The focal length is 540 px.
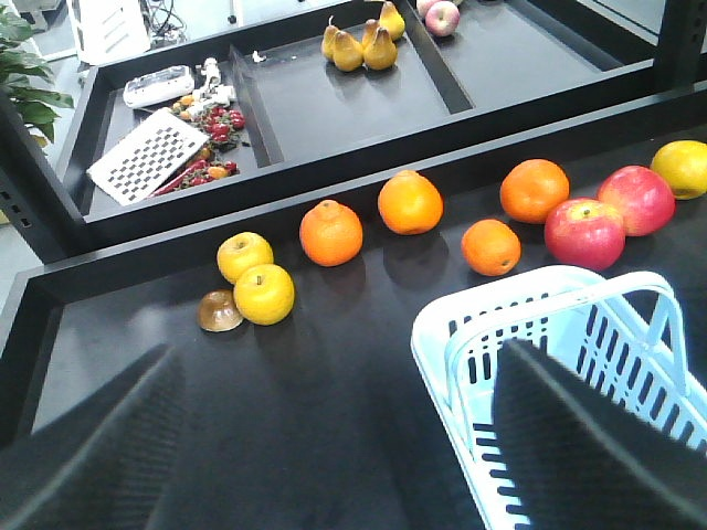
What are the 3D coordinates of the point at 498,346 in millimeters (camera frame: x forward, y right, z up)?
(559, 160, -104)

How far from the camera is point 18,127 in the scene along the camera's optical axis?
72.0 centimetres

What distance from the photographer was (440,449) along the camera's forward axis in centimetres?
57.6

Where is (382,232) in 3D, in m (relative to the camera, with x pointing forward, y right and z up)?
(0.846, 0.064, 0.018)

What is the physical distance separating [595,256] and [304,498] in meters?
0.436

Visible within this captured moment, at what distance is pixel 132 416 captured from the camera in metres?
0.092

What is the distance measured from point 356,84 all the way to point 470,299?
81.5 centimetres

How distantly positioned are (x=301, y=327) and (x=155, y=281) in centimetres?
27.4

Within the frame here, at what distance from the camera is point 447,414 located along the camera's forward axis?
0.443 metres

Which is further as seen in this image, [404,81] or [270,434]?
[404,81]

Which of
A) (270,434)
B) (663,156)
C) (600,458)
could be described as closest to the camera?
(600,458)

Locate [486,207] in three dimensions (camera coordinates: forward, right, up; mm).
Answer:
(844, 224, 58)

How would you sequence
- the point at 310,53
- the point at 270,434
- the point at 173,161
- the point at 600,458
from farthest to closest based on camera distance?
1. the point at 310,53
2. the point at 173,161
3. the point at 270,434
4. the point at 600,458

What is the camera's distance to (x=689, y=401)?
0.424 m

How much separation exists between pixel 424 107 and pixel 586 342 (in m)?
0.662

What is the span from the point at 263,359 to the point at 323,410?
11.3 centimetres

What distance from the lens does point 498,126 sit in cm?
94.0

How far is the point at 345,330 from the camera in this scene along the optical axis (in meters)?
0.712

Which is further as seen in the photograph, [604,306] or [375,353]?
[375,353]

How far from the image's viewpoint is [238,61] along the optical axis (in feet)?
4.362

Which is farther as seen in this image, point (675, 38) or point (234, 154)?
point (234, 154)

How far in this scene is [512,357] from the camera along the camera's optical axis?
109 mm

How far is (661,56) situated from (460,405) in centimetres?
74.2
